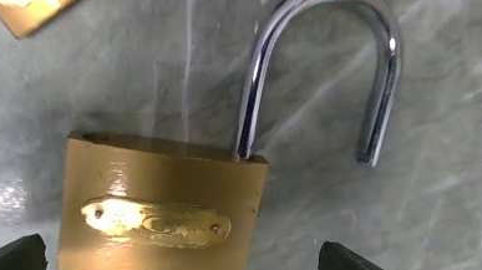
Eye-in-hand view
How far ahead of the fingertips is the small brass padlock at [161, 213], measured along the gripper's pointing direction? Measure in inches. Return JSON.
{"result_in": 0.6}
